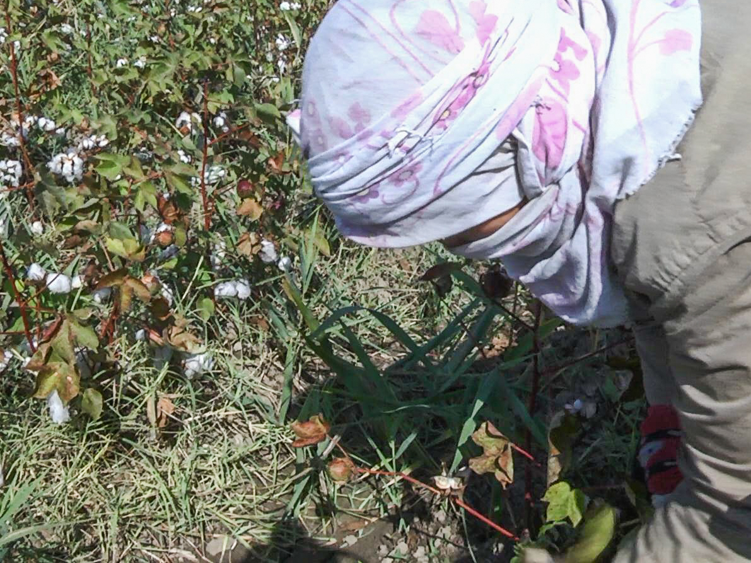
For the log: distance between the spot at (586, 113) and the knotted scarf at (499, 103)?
3.1 inches.
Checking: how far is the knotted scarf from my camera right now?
36.2 inches.
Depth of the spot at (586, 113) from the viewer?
37.1 inches.
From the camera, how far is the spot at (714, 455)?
38.4 inches.
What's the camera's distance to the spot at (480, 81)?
35.9 inches.
